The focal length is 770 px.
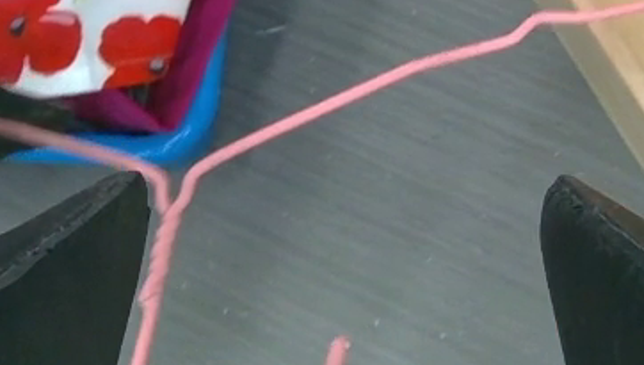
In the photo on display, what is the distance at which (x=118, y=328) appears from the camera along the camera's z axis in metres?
0.140

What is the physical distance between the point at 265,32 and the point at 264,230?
15.6 centimetres

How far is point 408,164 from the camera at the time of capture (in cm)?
56.1

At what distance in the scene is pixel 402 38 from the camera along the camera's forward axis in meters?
0.587

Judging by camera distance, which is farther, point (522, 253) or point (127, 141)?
point (522, 253)

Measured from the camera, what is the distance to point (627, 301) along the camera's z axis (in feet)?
0.344

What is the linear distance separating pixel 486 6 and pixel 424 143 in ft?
0.405

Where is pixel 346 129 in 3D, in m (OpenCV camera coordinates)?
(0.019, -0.041, 0.573)

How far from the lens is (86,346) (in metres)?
0.122

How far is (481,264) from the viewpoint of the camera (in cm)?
53.8

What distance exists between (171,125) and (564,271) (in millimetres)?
343

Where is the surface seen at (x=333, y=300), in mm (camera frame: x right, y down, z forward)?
(9, 79, 542)

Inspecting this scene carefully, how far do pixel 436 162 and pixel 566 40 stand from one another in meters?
0.136

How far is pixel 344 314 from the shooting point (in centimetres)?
53.9

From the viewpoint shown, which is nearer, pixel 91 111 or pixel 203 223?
pixel 91 111

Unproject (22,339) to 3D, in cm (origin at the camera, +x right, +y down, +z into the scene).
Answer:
(-3.7, 1.9, 9.9)

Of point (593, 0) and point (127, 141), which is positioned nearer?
point (127, 141)

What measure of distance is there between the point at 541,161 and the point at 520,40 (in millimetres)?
95

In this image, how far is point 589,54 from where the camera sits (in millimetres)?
541

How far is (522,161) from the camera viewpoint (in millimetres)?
554
